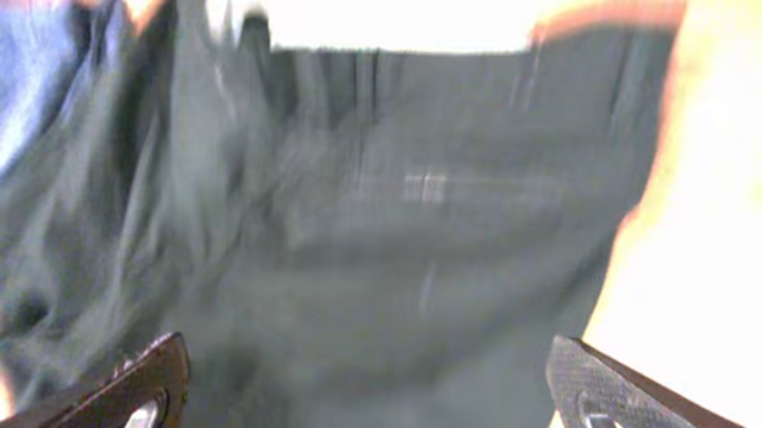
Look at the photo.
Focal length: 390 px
Operator: How much left-right adjustment before the fingers are lined up with the dark cloth @ (339, 209)? (in cm)
Robot: 2.7 to the left
Operator: How far does the arm still need to advance before the fingertips are even with the dark cloth @ (339, 209)? (in cm)
Robot: 17.1
